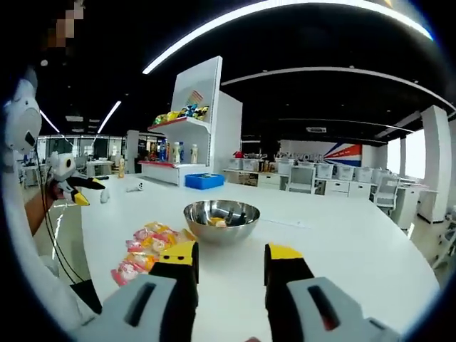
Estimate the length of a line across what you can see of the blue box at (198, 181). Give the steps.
True size ≈ 31.5 cm
Edges: (184, 181), (224, 181)
Apparent size = 224 - 184 = 40 px
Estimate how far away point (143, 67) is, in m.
1.919
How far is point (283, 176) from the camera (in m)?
2.388
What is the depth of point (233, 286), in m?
0.217
